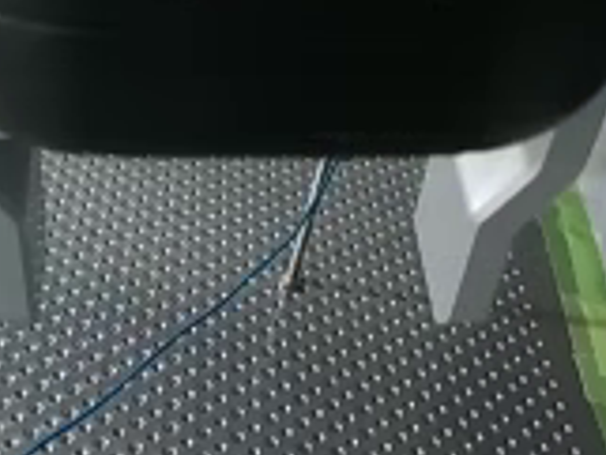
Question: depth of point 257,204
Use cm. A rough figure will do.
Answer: 87

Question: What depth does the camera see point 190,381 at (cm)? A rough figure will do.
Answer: 70

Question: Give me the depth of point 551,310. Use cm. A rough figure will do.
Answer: 85

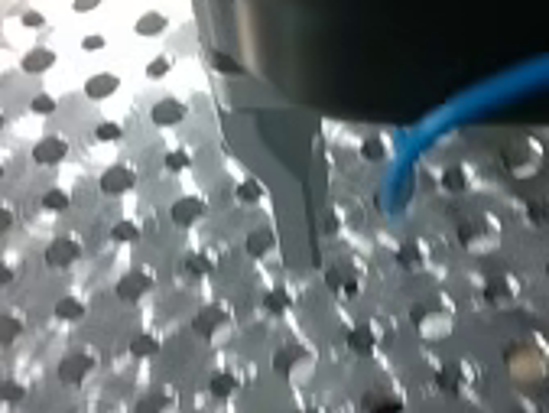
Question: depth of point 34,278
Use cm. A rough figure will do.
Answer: 22

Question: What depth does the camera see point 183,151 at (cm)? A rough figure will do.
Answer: 23

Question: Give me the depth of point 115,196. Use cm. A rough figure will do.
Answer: 23

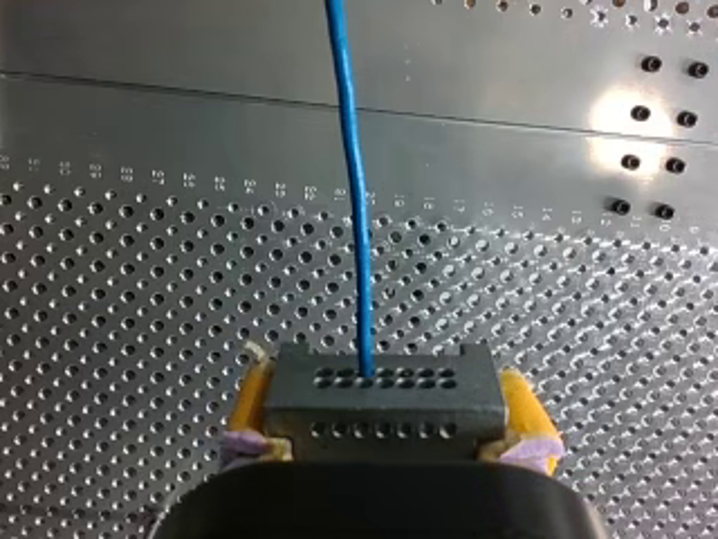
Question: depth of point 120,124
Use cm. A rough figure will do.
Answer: 44

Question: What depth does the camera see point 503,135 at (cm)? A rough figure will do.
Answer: 44

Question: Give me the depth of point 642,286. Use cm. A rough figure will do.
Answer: 46

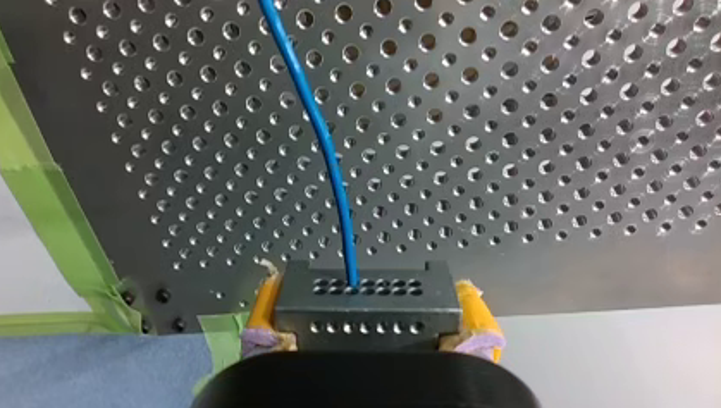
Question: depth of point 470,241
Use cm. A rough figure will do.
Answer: 34

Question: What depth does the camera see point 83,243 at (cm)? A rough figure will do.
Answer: 37

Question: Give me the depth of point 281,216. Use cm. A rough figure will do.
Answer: 34

